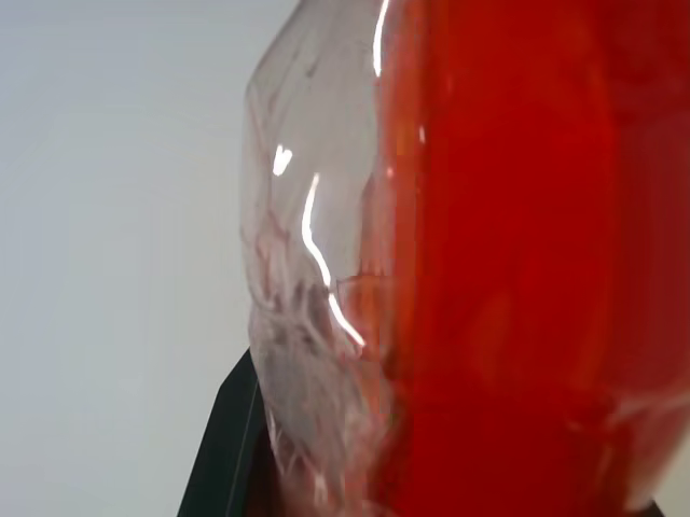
quick q: the spot at column 237, row 421 under 20 cm from the cam?
Yes
how far away is the spot at column 254, row 474 from the camera in this shot
(Unit: cm) Just the number.
6.1
At what distance from the camera does the spot at column 228, row 381 appear? (Unit: cm) Just the number.
7.5
Find the distance between the spot at column 246, row 428 and the camera. (Unit: cm) Just the number.
6.6
Along the viewing direction, how far away is the spot at column 217, row 403? (Unit: cm) Just the number.
7.0
